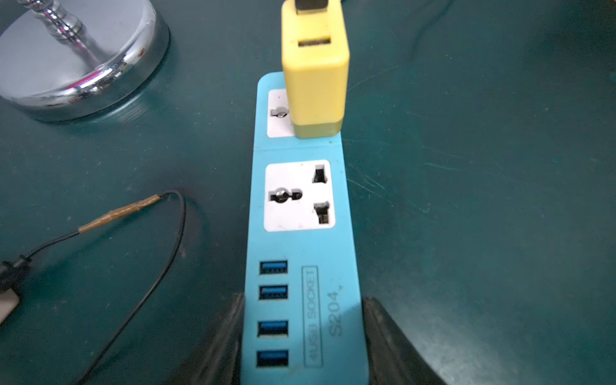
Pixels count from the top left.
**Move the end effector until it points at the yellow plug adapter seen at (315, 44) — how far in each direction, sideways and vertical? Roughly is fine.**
Adjust 4 millimeters right and 96 millimeters up.

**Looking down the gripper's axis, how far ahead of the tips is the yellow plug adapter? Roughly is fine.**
The yellow plug adapter: 29 millimeters.

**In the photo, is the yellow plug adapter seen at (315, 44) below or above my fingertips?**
In the photo, the yellow plug adapter seen at (315, 44) is above the fingertips.

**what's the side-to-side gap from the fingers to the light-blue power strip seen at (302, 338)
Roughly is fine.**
Estimate: 1 millimeter left.

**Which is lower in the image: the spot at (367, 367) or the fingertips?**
In the image, the spot at (367, 367) appears lower than the fingertips.

